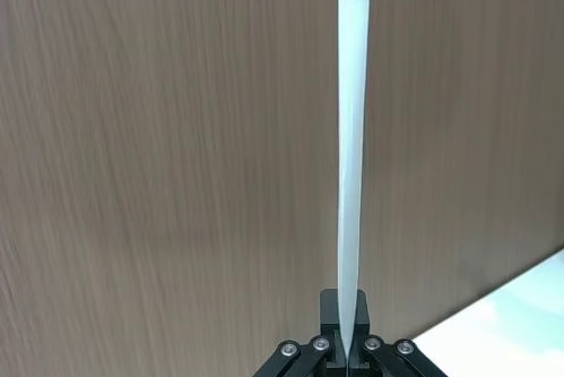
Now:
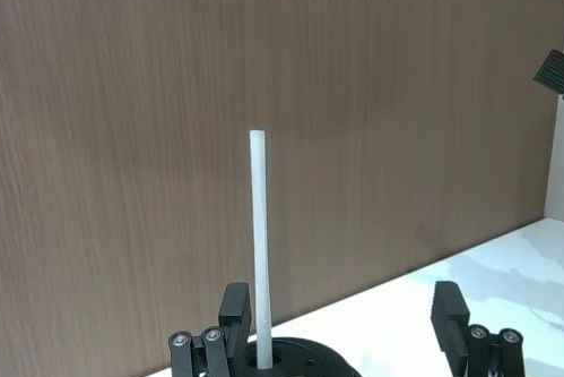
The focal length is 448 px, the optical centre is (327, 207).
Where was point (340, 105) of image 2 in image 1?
[382, 145]
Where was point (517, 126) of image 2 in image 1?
[559, 144]
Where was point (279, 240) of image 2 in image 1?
[316, 304]
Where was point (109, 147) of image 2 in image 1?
[119, 227]
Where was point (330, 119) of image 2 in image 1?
[372, 161]
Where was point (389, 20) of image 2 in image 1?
[435, 43]
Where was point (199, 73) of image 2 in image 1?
[225, 125]
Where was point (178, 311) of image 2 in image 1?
out of view
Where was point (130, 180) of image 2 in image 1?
[146, 262]
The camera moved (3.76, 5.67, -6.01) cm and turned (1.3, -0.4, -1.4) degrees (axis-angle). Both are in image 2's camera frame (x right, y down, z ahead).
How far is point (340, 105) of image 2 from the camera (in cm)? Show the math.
Same point in image 1: (382, 145)
Lens distortion: small
With the camera's turn undone = (382, 145) rotated by (-1.3, 0.4, 1.4) degrees = (386, 157)
Shift in y = 157 - 105 = 52 px
Pixels from centre = 157 - 207 = -50 px
Depth = (focal length × move down - pixels from centre × move ahead) / shift = (448 × 5.67 - (-50) × (-6.01)) / 52 = (2540.16 - 300.5) / 52 = 2239.66 / 52 = 43.1 cm
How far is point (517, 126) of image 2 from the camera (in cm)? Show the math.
Same point in image 1: (559, 144)
Lens distortion: small
With the camera's turn undone = (559, 144) rotated by (-1.3, 0.4, 1.4) degrees = (564, 160)
Shift in x = 564 - 517 = 47 px
Pixels from centre = 564 - 327 = 237 px
Depth = (focal length × move right - pixels from centre × move ahead) / shift = (448 × 3.76 - 237 × (-6.01)) / 47 = (1684.48 - (-1424.37)) / 47 = 3108.85 / 47 = 66.1 cm
